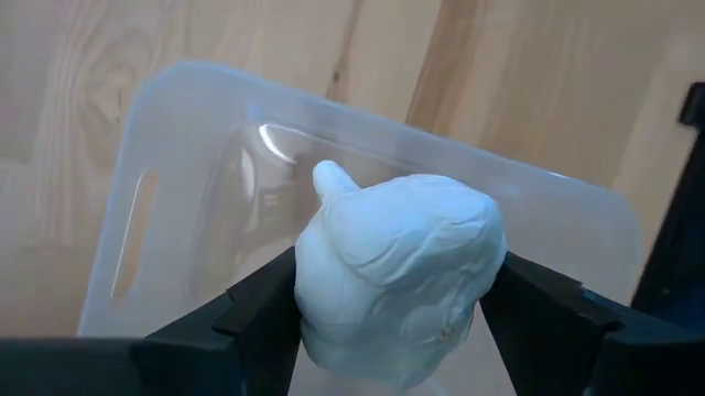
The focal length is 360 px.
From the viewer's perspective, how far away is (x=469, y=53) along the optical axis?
202 millimetres

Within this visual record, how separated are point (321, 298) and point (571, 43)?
0.218 meters

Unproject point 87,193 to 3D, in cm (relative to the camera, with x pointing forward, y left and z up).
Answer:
(19.1, 14.5, 0.5)

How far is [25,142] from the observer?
184mm

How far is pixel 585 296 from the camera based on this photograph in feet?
0.228

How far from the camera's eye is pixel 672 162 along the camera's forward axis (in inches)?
8.87

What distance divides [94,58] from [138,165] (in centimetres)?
5.8

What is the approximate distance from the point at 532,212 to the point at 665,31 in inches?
5.29

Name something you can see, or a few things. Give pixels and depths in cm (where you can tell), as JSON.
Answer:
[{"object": "clear plastic basket", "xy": [165, 165]}, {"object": "white garlic bulb", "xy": [398, 274], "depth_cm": 7.4}]

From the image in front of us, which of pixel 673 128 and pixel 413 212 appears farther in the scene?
pixel 673 128

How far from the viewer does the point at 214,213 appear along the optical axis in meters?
0.199

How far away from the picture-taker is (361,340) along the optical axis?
0.083 meters

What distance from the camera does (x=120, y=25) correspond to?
0.595 ft

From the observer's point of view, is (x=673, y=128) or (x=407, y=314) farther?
(x=673, y=128)

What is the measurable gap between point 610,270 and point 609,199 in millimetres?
47

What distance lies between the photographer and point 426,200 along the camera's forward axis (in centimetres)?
7.8

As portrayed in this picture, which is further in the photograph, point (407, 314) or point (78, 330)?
point (78, 330)

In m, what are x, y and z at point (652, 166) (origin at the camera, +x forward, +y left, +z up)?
(0.224, -0.189, 0.022)
